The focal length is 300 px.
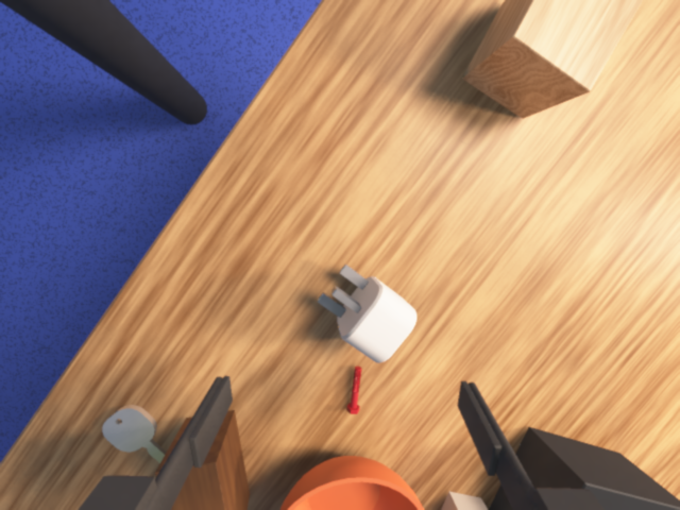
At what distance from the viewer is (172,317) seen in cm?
18.8

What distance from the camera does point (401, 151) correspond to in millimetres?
186

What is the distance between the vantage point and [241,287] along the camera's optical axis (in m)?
0.189

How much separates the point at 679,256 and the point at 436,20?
23.8 cm

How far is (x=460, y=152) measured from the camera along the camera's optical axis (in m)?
0.190

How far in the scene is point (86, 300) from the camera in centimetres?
87.1

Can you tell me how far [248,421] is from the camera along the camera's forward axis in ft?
0.670

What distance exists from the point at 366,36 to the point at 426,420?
9.96 inches

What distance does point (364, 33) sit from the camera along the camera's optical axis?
17.3cm

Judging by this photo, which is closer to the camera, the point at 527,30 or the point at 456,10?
the point at 527,30

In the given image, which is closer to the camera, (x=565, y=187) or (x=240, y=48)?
(x=565, y=187)

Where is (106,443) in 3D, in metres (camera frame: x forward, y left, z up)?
(0.196, 0.151, -0.122)

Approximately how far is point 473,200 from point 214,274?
170 mm

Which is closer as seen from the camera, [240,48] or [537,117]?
[537,117]

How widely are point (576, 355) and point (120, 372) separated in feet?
1.028

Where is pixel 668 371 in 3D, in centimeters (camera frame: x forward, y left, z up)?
(23.4, -25.4, -9.0)

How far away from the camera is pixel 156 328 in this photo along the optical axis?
7.40 inches
